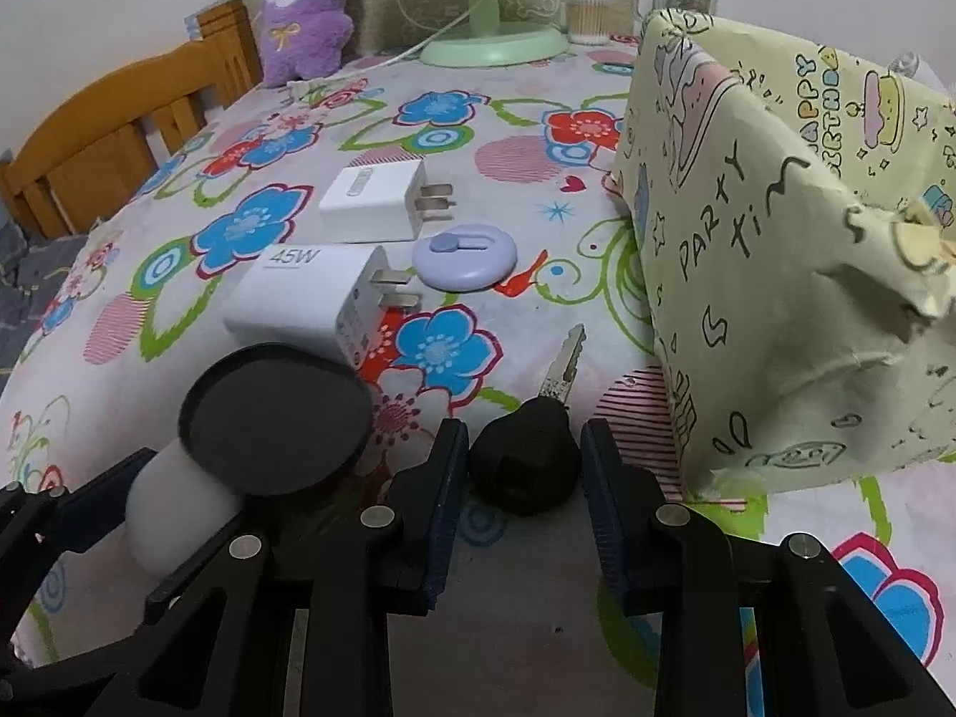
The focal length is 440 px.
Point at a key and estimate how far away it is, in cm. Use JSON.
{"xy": [524, 462], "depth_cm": 11.6}
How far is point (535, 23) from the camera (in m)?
0.471
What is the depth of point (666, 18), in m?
0.135
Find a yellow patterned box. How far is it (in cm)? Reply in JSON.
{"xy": [870, 291], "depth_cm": 4.5}
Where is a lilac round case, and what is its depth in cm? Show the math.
Location: (464, 258)
Opposite edges: (413, 258), (516, 258)
Apparent size = 516 - 413 = 103 px
Actual size ≈ 4.3 cm
Distance = focal length × actual size / apparent size = 440 × 4.3 / 103 = 18.4 cm
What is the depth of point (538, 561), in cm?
10.8
